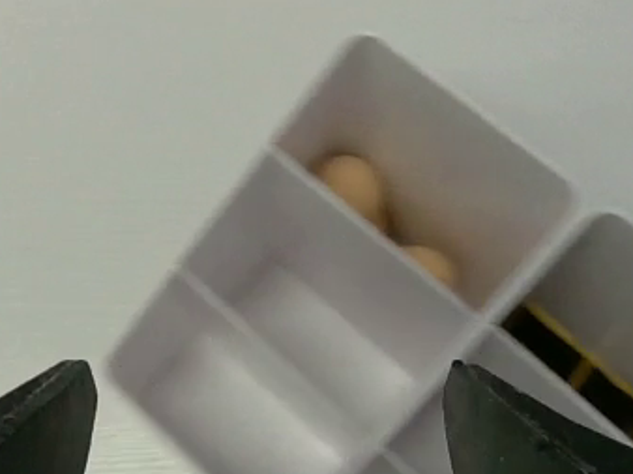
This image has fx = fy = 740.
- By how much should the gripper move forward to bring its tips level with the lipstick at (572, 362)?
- Still 8.9 cm.
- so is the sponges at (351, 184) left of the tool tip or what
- no
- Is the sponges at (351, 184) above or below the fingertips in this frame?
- In the frame, the sponges at (351, 184) is above the fingertips.
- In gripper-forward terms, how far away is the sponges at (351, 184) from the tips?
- 14.6 cm in the pointing direction.
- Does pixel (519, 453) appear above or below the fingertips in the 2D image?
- In the 2D image, pixel (519, 453) is below the fingertips.
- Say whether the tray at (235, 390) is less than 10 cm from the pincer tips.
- no
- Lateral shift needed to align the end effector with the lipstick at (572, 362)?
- Roughly 12.5 cm right.
